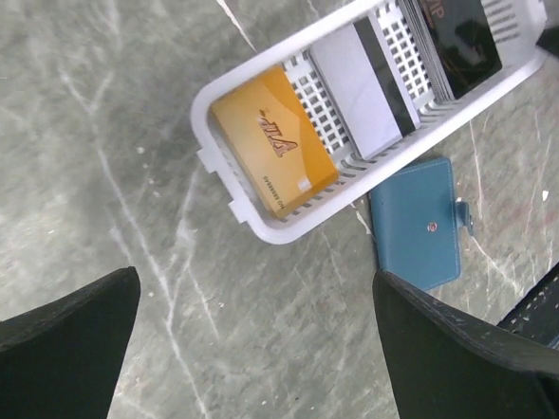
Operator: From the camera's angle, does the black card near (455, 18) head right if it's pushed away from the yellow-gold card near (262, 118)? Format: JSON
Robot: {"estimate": "yes"}
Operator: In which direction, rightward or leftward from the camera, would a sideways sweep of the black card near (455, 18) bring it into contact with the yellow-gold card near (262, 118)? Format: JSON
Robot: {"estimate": "leftward"}
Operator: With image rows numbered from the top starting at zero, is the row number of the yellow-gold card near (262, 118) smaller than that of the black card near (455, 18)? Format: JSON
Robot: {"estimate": "no"}
